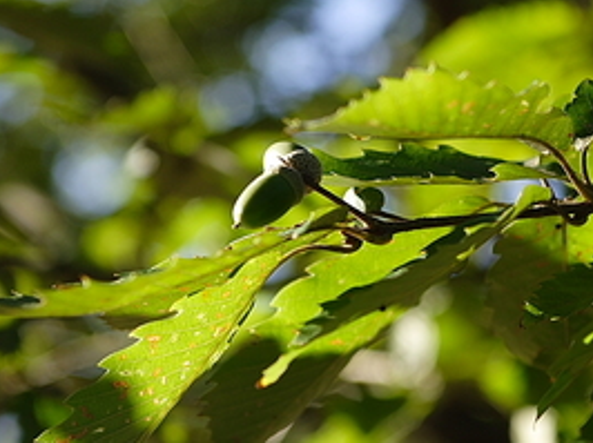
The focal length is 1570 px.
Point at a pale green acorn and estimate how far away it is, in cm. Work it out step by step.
Location: (277, 185)
Endpoints: (237, 225), (308, 152)
Span in the image = sqrt((308 - 237)^2 + (225 - 152)^2) = 102 px
Physical span ≈ 2.2 cm
Depth = focal length * physical span / span in the image = 1570 * 2.2 / 102 = 33.9 cm
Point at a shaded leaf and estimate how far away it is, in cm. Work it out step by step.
Location: (417, 272)
Endpoints: (302, 339), (549, 192)
Span in the image = sqrt((549 - 302)^2 + (339 - 192)^2) = 287 px
Physical span ≈ 5.9 cm
Depth = focal length * physical span / span in the image = 1570 * 5.9 / 287 = 32.3 cm
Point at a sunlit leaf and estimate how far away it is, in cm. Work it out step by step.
Location: (449, 112)
Endpoints: (304, 123), (569, 119)
Span in the image = sqrt((569 - 304)^2 + (123 - 119)^2) = 265 px
Physical span ≈ 5.6 cm
Depth = focal length * physical span / span in the image = 1570 * 5.6 / 265 = 33.2 cm
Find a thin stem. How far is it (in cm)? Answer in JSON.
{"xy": [536, 212], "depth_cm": 35.0}
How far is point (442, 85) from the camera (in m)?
0.328
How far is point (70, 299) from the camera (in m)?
0.315
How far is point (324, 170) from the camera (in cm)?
35.3
